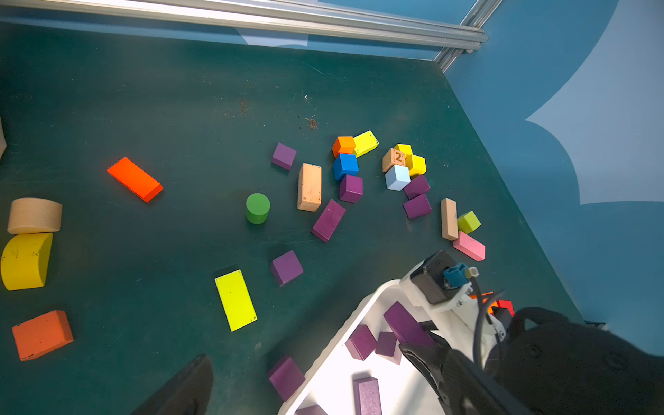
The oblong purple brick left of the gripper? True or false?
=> False.
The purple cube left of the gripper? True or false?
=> True.
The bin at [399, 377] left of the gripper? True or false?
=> False.
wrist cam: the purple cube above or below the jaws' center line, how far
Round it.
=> Down: 16cm.
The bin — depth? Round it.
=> 32cm.
